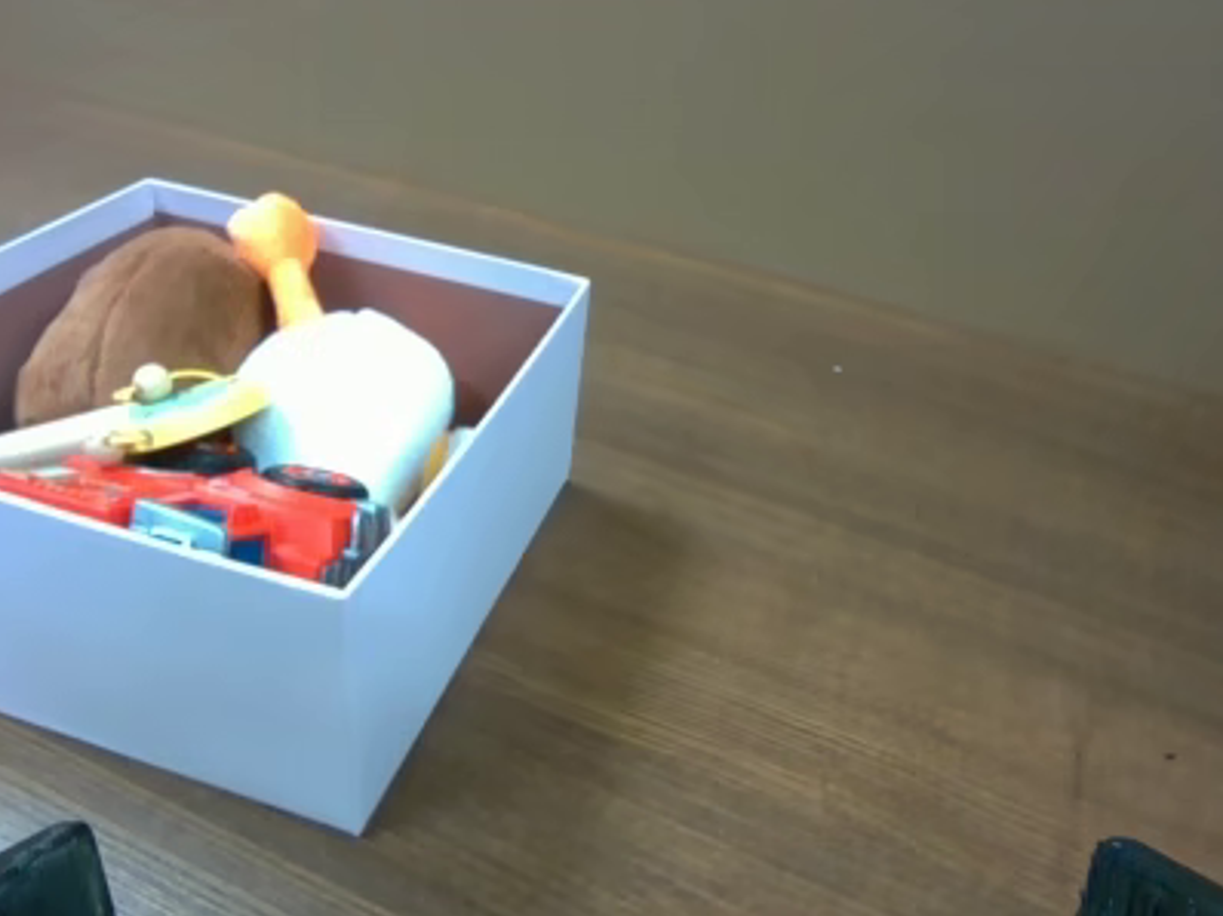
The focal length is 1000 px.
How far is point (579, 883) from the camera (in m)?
0.272
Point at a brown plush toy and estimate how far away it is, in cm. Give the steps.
Pixel: (167, 305)
Endpoints: (37, 342), (263, 280)
Size in the image = √((263 - 37)² + (342 - 280)²) = 234 px
True size ≈ 7.6 cm
Distance = focal length × true size / size in the image = 1000 × 7.6 / 234 = 32.5 cm
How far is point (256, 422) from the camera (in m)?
0.315
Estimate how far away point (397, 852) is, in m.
0.273
